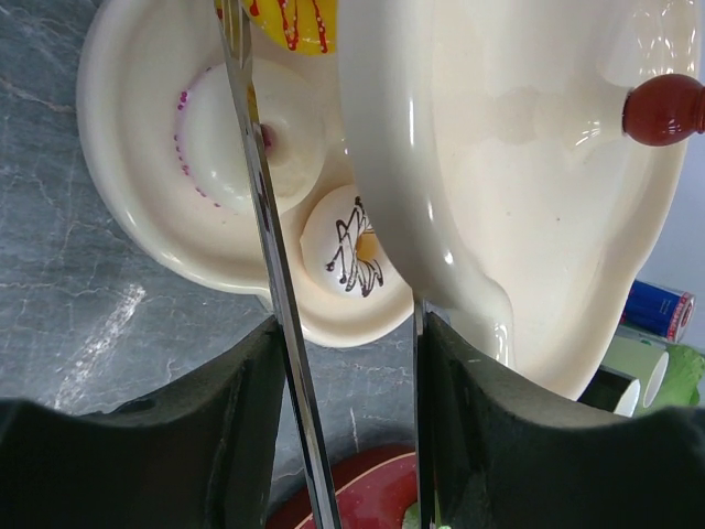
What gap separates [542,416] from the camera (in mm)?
62

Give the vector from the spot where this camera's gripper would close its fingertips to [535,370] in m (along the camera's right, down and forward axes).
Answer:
(0.076, 0.024, 0.031)

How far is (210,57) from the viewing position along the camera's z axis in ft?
0.590

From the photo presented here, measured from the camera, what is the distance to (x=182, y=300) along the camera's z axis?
0.712 feet

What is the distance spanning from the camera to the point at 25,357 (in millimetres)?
178

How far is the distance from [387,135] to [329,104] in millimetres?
152

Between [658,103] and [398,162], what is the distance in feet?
0.377

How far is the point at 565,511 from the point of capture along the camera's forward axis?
0.168 feet

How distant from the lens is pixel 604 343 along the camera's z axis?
20.7cm

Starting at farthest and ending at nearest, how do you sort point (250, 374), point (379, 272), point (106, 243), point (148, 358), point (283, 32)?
1. point (379, 272)
2. point (148, 358)
3. point (106, 243)
4. point (283, 32)
5. point (250, 374)

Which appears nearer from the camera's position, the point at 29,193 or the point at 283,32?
the point at 283,32

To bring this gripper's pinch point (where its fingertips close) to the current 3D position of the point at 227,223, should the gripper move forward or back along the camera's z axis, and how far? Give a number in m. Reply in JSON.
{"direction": "forward", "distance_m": 0.055}

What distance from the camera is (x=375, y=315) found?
0.298 metres

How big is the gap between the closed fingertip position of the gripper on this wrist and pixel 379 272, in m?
0.109

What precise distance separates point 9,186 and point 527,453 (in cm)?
19.4

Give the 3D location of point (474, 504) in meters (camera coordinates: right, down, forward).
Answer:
(0.021, 0.044, 0.078)

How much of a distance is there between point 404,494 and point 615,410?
22.0 cm

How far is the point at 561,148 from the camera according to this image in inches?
6.46

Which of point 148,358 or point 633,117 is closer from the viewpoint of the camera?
point 633,117

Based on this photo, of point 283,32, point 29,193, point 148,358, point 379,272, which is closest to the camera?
point 283,32

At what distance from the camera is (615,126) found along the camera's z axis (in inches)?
6.26

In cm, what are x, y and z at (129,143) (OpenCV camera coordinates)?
(-9.2, -4.9, 17.1)

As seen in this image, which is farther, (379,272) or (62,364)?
(379,272)

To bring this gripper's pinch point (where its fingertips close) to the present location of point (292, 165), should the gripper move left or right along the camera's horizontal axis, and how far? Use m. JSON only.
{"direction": "left", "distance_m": 0.029}

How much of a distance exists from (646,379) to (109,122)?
2.100 feet

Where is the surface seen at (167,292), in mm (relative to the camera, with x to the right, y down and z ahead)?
(-94, 13, 211)

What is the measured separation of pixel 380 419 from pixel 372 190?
298 millimetres
